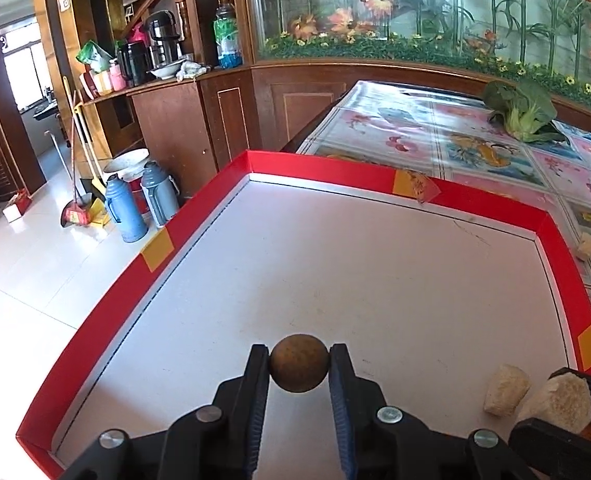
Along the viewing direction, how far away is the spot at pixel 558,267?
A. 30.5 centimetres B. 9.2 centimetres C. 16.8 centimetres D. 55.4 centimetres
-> C
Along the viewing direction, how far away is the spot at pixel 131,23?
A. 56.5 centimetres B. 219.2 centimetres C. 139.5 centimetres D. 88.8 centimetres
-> C
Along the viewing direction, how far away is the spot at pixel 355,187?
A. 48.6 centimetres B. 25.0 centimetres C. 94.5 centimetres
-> B
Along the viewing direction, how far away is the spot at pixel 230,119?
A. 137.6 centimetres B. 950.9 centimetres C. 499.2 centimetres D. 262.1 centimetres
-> A
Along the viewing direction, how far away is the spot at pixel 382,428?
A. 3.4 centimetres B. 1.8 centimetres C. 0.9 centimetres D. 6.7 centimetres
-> D
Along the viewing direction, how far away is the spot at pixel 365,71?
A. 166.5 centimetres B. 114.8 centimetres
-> B
